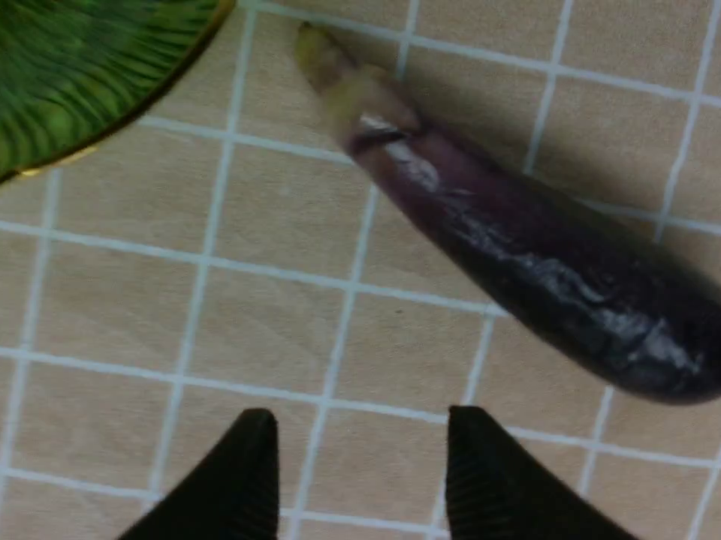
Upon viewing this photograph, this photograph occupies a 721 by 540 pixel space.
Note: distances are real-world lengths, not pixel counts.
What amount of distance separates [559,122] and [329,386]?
109 mm

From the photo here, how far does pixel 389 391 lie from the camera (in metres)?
0.219

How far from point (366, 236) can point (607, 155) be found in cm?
8.0

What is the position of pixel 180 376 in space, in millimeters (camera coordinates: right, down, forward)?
(-55, 33, 206)

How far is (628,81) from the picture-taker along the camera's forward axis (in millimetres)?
215

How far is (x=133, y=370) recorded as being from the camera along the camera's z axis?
0.203 metres

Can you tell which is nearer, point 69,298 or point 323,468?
point 69,298

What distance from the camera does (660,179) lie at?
0.728 feet

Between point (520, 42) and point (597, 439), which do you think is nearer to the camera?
point (520, 42)

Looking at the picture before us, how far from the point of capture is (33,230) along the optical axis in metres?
0.192

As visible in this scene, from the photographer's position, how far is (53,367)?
0.654 ft

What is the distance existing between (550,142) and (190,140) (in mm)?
109

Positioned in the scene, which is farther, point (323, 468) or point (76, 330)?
point (323, 468)

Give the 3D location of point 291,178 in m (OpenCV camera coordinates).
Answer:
(-0.020, -0.027, 0.202)

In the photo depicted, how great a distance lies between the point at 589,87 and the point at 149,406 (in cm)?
16.7

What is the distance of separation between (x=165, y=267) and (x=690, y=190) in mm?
168

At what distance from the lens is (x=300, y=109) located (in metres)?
0.199

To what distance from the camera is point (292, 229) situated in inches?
8.05

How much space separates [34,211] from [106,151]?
0.086ft

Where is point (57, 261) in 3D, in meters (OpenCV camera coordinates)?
(-0.087, -0.002, 0.195)

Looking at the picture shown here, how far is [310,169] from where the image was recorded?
202 millimetres
